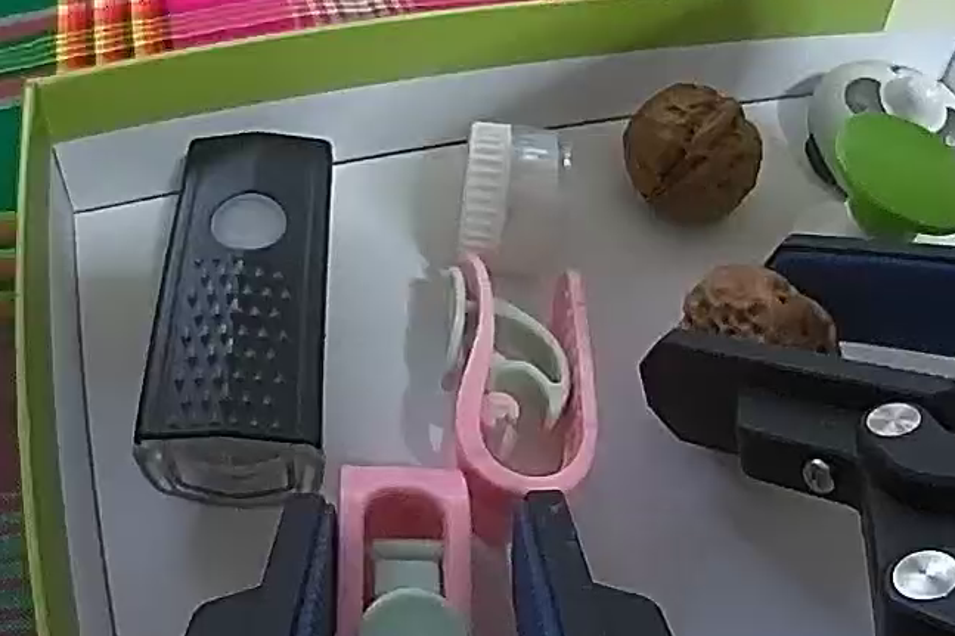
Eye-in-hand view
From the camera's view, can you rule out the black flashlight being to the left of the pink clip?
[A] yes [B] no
B
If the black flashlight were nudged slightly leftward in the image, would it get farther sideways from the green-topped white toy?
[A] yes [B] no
A
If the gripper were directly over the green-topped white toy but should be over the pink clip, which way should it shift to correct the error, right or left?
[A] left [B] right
A
